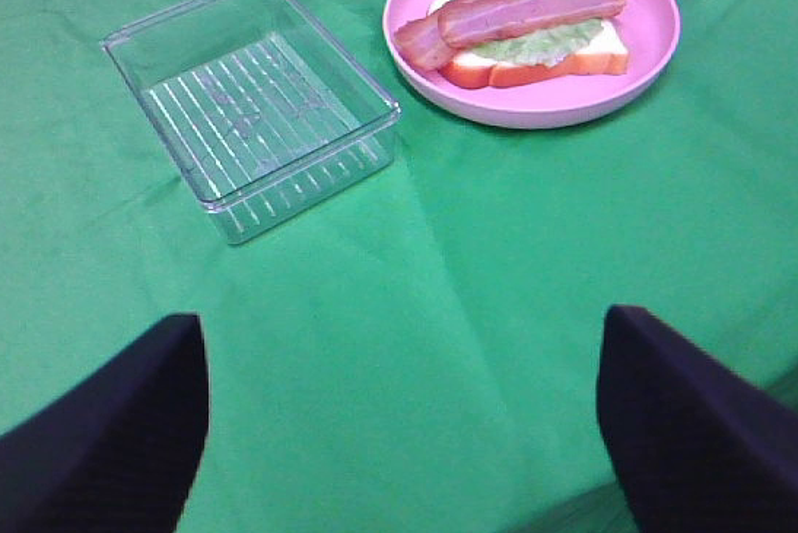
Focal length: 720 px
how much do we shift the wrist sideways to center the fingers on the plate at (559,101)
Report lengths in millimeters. Right by 116 mm.
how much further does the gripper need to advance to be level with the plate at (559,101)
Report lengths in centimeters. About 38 cm.
